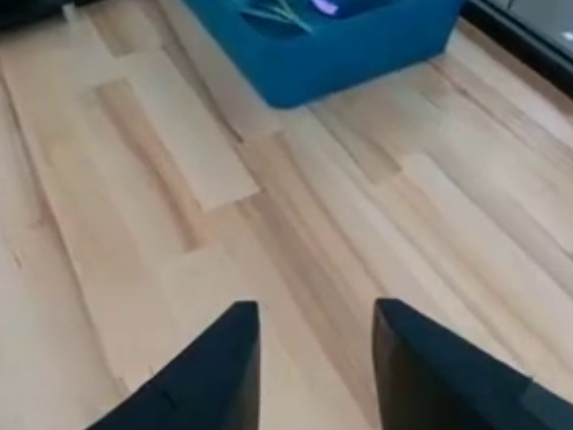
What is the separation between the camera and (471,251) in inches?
16.26

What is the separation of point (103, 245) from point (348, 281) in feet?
0.52

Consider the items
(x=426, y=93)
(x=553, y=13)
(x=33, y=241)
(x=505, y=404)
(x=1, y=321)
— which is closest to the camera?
(x=505, y=404)

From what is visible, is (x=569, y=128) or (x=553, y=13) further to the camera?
(x=553, y=13)

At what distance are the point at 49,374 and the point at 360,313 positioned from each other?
0.590ft

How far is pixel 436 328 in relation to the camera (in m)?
0.10

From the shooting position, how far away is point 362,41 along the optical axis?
19.34 inches

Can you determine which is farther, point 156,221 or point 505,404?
point 156,221

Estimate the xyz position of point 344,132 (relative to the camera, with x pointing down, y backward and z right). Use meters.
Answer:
(-0.062, -0.491, 0.042)

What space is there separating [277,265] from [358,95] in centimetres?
17.7

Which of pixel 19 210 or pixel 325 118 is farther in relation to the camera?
pixel 325 118

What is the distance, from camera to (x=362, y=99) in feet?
1.69

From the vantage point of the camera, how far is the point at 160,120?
1.661 feet

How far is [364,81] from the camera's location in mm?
529

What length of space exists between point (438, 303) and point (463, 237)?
5.6cm

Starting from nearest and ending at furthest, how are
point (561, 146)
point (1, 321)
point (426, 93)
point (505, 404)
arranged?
point (505, 404) < point (1, 321) < point (561, 146) < point (426, 93)

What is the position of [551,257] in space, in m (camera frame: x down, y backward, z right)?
(0.026, -0.408, 0.163)

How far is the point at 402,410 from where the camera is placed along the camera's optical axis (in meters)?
0.09

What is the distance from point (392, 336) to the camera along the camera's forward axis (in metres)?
0.09

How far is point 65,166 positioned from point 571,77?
388mm

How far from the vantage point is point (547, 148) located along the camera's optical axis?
473mm

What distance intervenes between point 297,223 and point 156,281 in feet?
0.33

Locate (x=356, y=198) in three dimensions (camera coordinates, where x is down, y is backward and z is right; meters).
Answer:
(-0.011, -0.445, 0.046)
